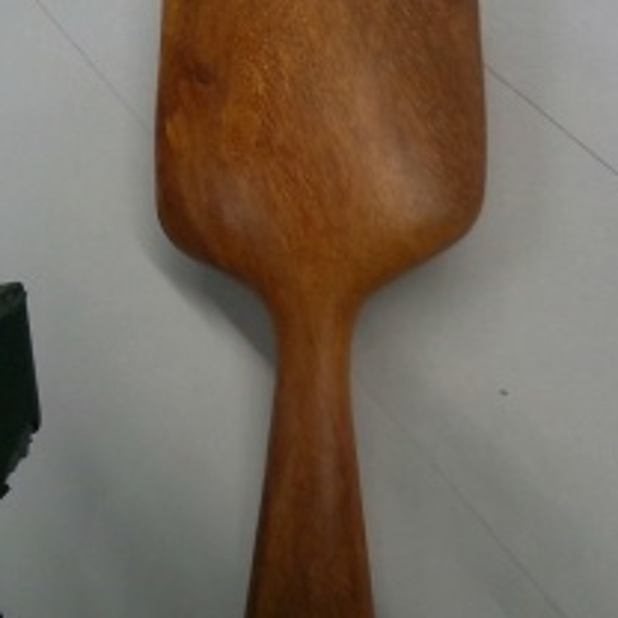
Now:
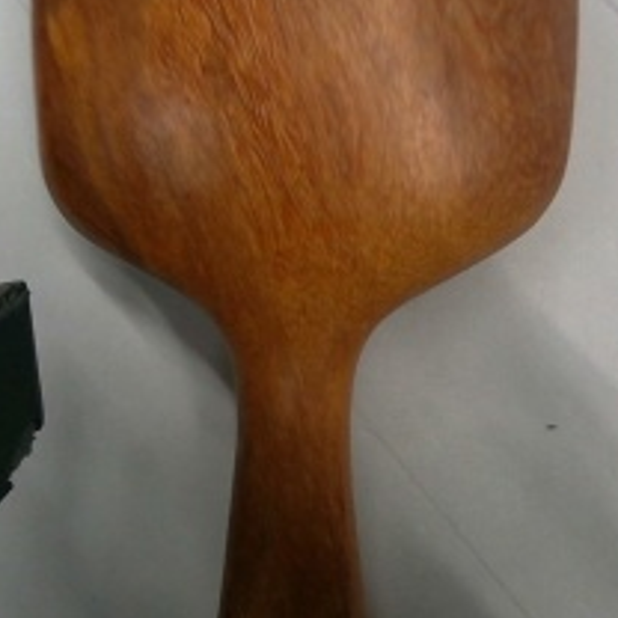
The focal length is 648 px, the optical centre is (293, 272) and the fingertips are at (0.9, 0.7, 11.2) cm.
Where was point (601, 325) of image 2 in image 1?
[539, 320]
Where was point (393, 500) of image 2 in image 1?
[389, 446]
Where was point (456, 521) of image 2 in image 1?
[436, 461]
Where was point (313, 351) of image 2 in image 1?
[323, 313]
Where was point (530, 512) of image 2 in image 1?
[492, 455]
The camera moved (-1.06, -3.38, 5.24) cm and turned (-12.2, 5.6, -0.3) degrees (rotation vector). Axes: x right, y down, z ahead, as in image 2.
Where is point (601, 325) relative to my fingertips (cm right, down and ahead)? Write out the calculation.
In image 1: (539, 320)
Lens distortion: small
With the camera's turn undone = (539, 320) rotated by (12.2, -5.6, 0.3) degrees = (470, 183)
Parallax in y = 183 - 325 = -142 px
Pixels from centre = 183 - 272 = -89 px
Depth = (focal length × move down - pixels from centre × move ahead) / parallax = (648 × (-3.38) - (-89) × 5.24) / (-142) = (-2190.24 - (-466.36)) / (-142) = -1723.88 / (-142) = 12.1 cm
Right of the camera = (x - centre x) × depth / focal length = (601 - 293) × 12.1 / 648 = 5.8 cm
Down from the camera = (y - centre y) × depth / focal length = (325 - 272) × 12.1 / 648 = 1.0 cm
From the fingertips = (right, down, depth) - fingertips = (5.8, 1.0, 12.1) - (0.9, 0.7, 11.2) = (4.9, 0.3, 0.9) cm
Between the fingers? maybe
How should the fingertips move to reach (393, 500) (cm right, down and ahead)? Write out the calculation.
In image 1: (389, 446)
Lens distortion: small
With the camera's turn undone = (389, 446) rotated by (12.2, -5.6, 0.3) degrees = (322, 303)
Parallax in y = 303 - 500 = -197 px
Pixels from centre = 303 - 272 = 31 px
Depth = (focal length × move down - pixels from centre × move ahead) / parallax = (648 × (-3.38) - 31 × 5.24) / (-197) = (-2190.24 - 162.44) / (-197) = -2352.68 / (-197) = 11.9 cm
Right of the camera = (x - centre x) × depth / focal length = (393 - 293) × 11.9 / 648 = 1.8 cm
Down from the camera = (y - centre y) × depth / focal length = (500 - 272) × 11.9 / 648 = 4.2 cm
From the fingertips = (right, down, depth) - fingertips = (1.8, 4.2, 11.9) - (0.9, 0.7, 11.2) = (0.9, 3.5, 0.7) cm
Between the fingers? no
